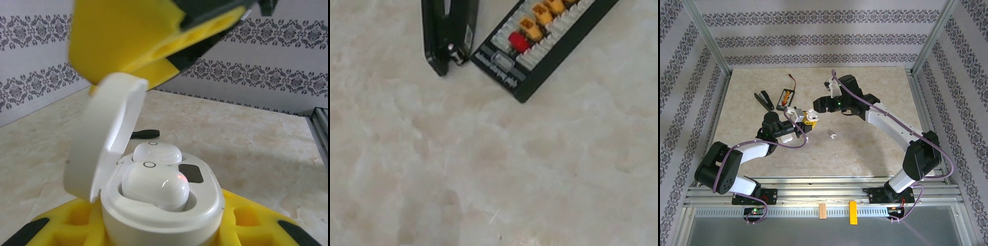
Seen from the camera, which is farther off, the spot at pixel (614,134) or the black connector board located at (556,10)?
The black connector board located at (556,10)

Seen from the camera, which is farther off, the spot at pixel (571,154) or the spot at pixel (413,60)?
The spot at pixel (413,60)

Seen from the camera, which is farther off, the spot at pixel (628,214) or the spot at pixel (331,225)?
The spot at pixel (331,225)

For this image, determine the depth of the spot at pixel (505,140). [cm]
37.8 centimetres

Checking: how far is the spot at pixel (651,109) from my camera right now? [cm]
33.1 centimetres

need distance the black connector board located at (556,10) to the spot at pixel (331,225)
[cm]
29.4 centimetres

